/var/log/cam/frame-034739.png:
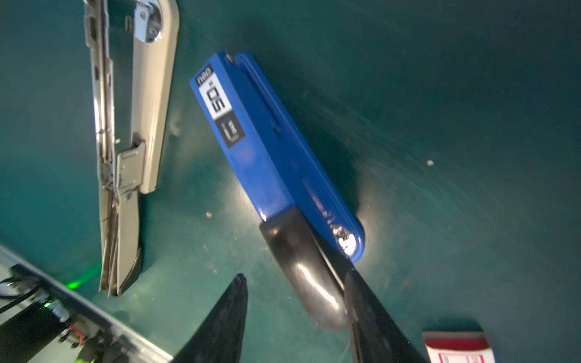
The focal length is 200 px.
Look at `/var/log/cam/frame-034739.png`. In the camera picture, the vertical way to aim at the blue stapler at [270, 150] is up.
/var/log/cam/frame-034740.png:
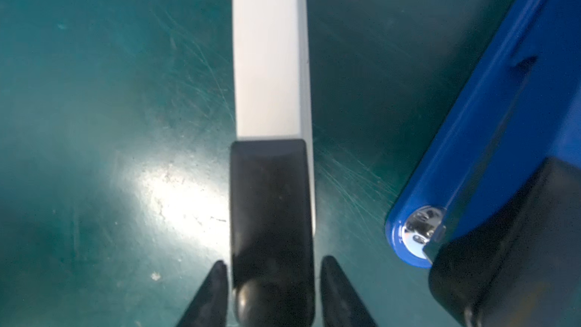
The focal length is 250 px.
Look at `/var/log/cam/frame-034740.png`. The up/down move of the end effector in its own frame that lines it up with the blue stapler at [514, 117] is five centimetres up.
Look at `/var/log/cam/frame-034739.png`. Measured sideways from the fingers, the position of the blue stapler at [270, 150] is one centimetre to the left.
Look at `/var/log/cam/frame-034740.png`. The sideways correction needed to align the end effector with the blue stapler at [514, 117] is ten centimetres to the right.
